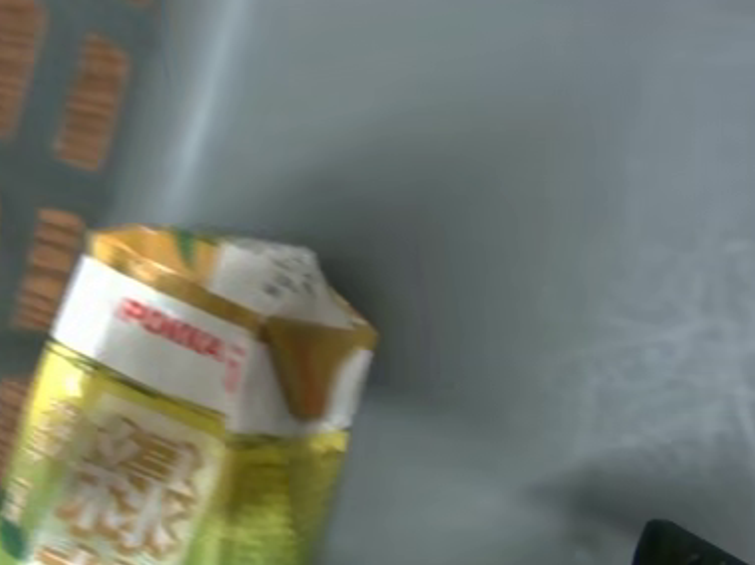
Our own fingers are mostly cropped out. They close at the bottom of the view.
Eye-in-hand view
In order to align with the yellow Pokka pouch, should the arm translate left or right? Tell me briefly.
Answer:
Left!
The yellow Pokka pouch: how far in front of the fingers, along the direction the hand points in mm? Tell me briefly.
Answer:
24 mm in the pointing direction.
